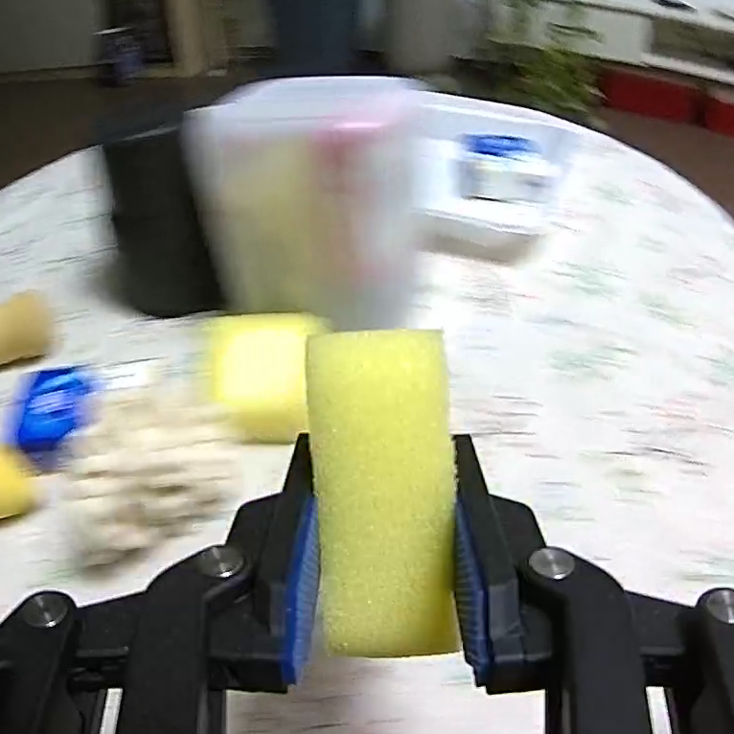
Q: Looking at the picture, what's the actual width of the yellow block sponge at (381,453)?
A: Best guess: 25 millimeters.
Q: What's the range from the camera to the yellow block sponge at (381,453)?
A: 101 millimeters.
